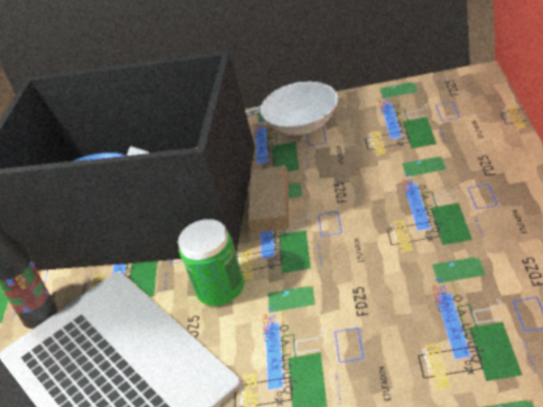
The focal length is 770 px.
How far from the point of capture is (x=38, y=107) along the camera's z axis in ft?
4.802

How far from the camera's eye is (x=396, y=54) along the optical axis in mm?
1933

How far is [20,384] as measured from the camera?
1149mm

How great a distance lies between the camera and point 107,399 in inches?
43.46

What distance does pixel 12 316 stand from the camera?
4.231 ft

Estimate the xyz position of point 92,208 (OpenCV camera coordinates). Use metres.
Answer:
(-0.292, 0.007, 1.249)

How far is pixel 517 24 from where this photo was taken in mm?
1358

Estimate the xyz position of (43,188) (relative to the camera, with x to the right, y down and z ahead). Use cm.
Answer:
(-36.4, -2.5, 123.0)

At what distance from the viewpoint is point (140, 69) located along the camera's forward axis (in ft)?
4.604

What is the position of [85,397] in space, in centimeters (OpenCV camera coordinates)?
(-26.6, 27.7, 111.5)

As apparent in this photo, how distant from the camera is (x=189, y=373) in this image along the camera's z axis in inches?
43.65

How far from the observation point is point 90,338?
1198 millimetres
